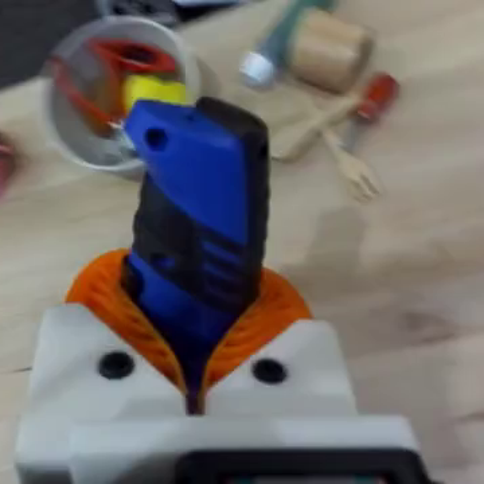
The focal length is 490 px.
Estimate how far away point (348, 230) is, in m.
0.441
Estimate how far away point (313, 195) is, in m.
0.456
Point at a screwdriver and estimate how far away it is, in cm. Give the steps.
Location: (382, 89)
Edges: (344, 148), (391, 76)
Span in pixels = √((391 - 344)² + (148 - 76)²) = 86 px
Actual span ≈ 7.3 cm
Distance from the camera = focal length × actual span / span in pixels = 490 × 7.3 / 86 = 41.6 cm
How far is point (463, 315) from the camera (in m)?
0.402
